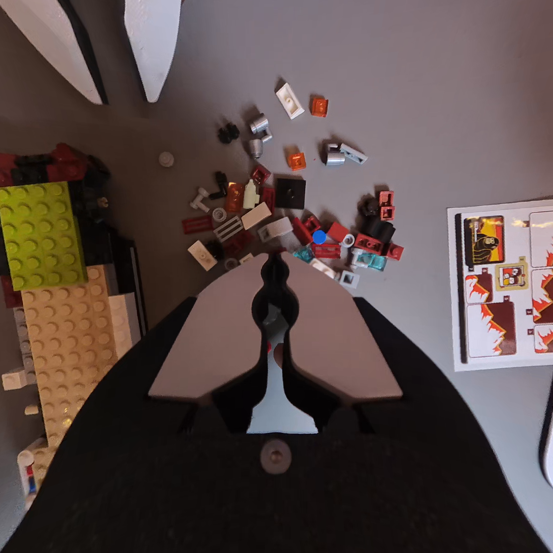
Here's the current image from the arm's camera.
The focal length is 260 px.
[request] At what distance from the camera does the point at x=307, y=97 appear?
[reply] 144 mm
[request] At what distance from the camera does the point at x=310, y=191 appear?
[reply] 148 mm
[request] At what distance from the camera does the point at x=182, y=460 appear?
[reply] 49 mm
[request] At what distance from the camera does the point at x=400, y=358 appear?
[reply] 73 mm
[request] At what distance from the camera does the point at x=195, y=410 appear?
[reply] 62 mm
